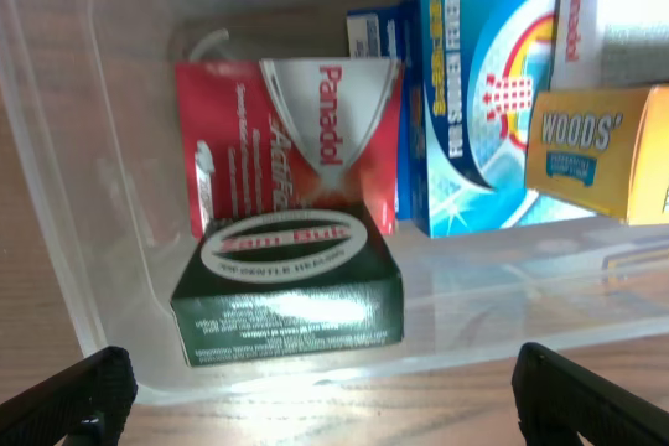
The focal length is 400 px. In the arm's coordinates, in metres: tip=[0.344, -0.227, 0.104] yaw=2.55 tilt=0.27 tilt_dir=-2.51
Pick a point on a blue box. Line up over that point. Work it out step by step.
Blue box: pixel (482, 39)
Going straight down, the gripper lands at: (304, 327)
Offset right in the picture ≈ 0.075 m
Offset up in the picture ≈ 0.093 m
Picture right, in the arm's axes = (cos(yaw), sin(yaw)) = (cos(2.55), sin(2.55)) = (-0.830, 0.558)
Picture up, in the arm's axes = (-sin(yaw), cos(yaw)) = (-0.558, -0.830)
Move = offset right × picture right + offset up × picture up = 0.075 × (-0.830, 0.558) + 0.093 × (-0.558, -0.830) = (-0.114, -0.035) m
New position = tip + move = (0.344, -0.227) + (-0.114, -0.035) = (0.230, -0.262) m
Distance to move = √((-0.114)² + (-0.035)²) = 0.119 m
Lined up already (within 0.02 m)? 0.119 ≥ 0.02, so no
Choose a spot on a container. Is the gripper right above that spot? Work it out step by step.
Container: pixel (579, 283)
Going straight down, the gripper lands at: (304, 327)
Offset right in the picture ≈ 0.157 m
Offset up in the picture ≈ -0.022 m (measured parallel to the ground, though from here the point appears above the landing spot)
Picture right, in the arm's axes = (cos(yaw), sin(yaw)) = (cos(2.55), sin(2.55)) = (-0.830, 0.558)
Picture up, in the arm's axes = (-sin(yaw), cos(yaw)) = (-0.558, -0.830)
Move = offset right × picture right + offset up × picture up = 0.157 × (-0.830, 0.558) + (-0.022) × (-0.558, -0.830) = (-0.118, 0.106) m
New position = tip + move = (0.344, -0.227) + (-0.118, 0.106) = (0.226, -0.121) m
Distance to move = √((-0.118)² + 0.106²) = 0.159 m
Lined up (within 0.02 m)? 0.159 ≥ 0.02, so no
